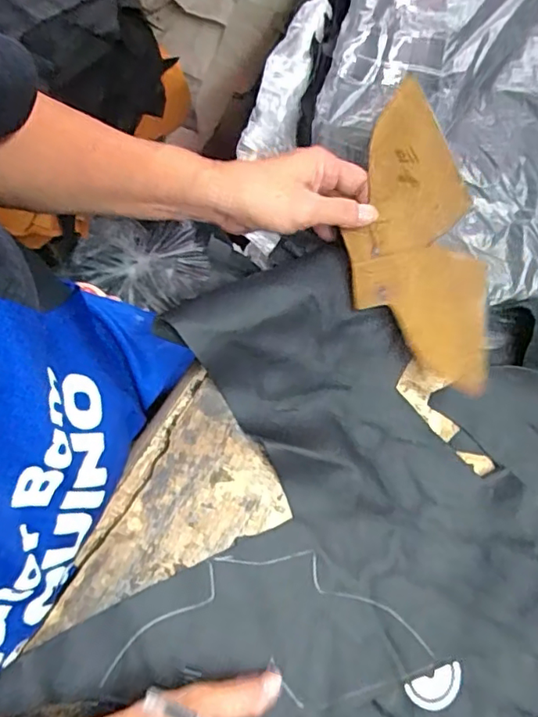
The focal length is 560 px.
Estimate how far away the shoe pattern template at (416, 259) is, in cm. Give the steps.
Edges: (410, 76), (458, 389)
Actual span ≈ 21.6 cm
Span in pixels = sqrt((458 - 410)^2 + (389 - 76)^2) = 317 px
Distance from the camera = focal length * actual span / span in pixels = 560 * 21.6 / 317 = 38.2 cm
